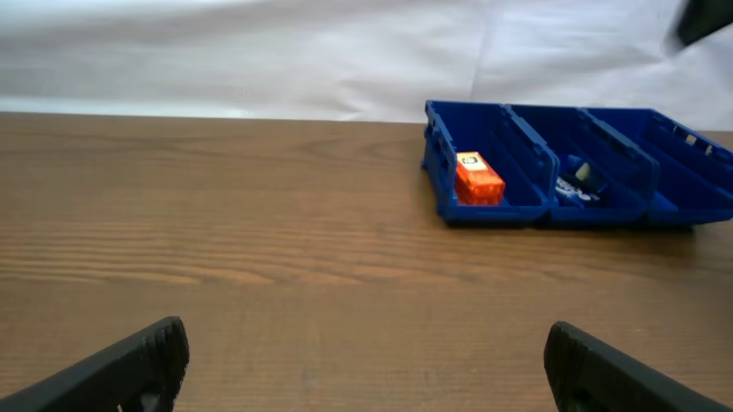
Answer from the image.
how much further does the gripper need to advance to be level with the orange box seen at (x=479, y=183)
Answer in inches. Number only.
11.1
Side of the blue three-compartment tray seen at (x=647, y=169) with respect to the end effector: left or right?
right
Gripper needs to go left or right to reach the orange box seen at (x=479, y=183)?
right
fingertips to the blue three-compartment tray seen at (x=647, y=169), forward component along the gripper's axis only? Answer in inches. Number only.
11.1
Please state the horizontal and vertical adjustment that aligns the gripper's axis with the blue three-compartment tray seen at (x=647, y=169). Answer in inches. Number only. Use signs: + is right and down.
[10.3, 2.1]
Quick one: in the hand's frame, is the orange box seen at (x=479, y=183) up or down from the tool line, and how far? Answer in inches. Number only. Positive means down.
2.8
